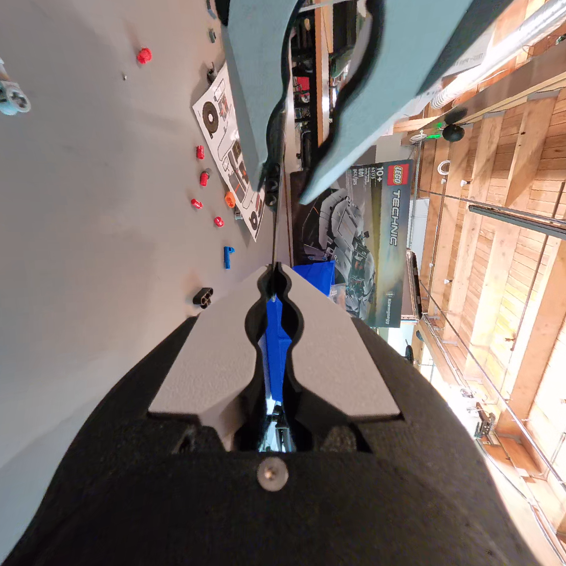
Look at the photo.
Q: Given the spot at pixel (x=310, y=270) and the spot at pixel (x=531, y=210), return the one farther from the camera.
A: the spot at pixel (x=531, y=210)
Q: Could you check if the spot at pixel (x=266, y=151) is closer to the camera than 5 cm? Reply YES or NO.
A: NO
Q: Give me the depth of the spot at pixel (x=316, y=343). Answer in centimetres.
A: about 8.3 cm
